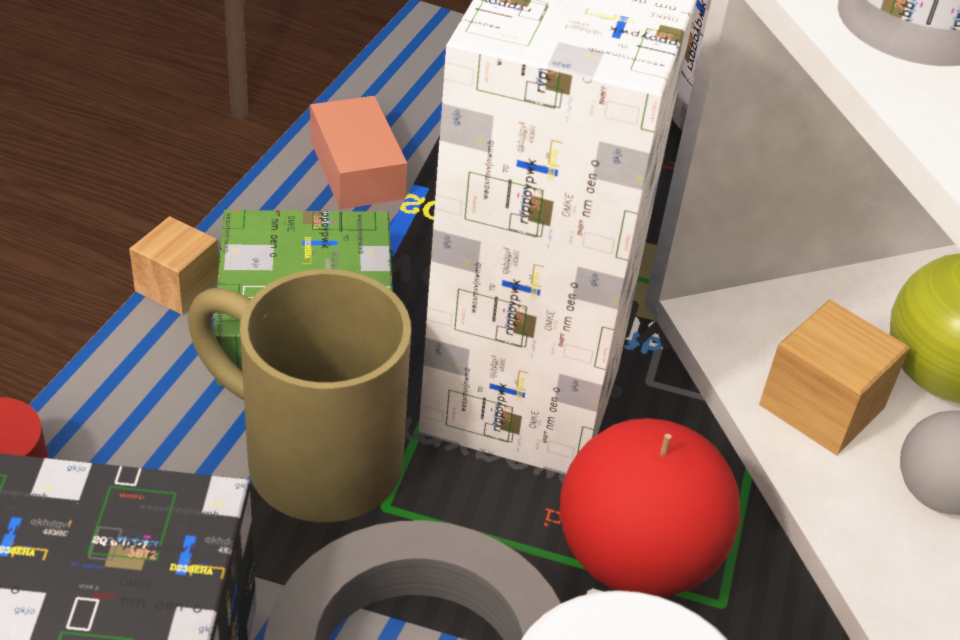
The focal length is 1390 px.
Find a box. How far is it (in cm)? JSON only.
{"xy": [543, 215], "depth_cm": 50.2}
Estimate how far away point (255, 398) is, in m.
0.532
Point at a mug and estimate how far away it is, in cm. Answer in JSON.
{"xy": [309, 424], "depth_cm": 52.5}
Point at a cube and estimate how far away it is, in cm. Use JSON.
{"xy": [833, 376], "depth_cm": 57.6}
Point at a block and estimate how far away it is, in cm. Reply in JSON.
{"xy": [358, 152], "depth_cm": 70.7}
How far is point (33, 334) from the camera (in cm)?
183.7
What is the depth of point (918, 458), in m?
0.561
